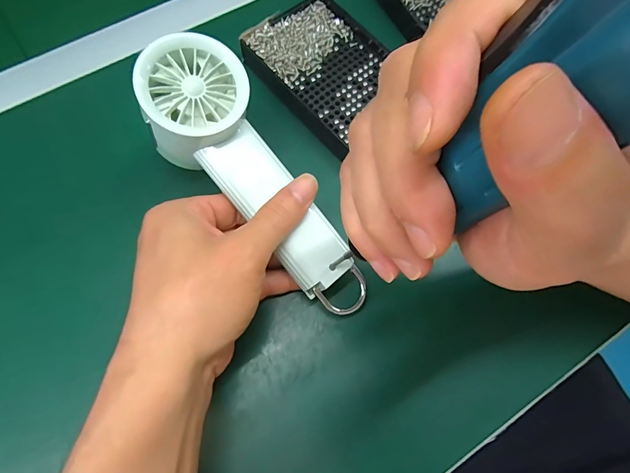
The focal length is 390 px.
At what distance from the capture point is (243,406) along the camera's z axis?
0.817 ft

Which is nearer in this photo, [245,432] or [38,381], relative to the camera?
[245,432]

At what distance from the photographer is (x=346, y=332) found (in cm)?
26.6

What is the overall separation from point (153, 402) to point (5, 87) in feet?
1.26

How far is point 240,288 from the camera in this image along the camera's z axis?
0.638ft

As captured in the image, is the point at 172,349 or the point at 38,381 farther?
the point at 38,381

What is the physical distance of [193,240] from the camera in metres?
0.20

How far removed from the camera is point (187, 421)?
0.629 feet

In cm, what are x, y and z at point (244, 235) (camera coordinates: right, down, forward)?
(-3.6, 0.0, 20.3)

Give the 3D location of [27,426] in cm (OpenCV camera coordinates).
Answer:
(-19.1, 12.6, 26.0)

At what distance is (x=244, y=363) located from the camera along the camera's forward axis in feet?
0.85

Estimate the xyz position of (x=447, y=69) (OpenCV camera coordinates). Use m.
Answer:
(0.030, -0.038, 0.089)

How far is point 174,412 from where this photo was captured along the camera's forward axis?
180mm

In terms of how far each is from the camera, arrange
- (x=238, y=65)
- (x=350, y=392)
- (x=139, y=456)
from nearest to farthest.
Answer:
(x=139, y=456)
(x=238, y=65)
(x=350, y=392)

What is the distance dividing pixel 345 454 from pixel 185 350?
129 millimetres

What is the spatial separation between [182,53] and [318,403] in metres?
0.23

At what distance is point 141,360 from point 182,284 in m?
0.04

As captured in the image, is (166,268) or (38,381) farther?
(38,381)

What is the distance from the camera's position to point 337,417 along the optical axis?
249 mm

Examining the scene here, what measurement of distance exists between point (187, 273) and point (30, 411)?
0.18 metres

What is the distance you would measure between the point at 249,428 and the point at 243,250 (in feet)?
0.40

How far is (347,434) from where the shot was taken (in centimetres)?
24.6

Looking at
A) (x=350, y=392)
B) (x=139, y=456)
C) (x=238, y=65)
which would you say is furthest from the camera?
(x=350, y=392)
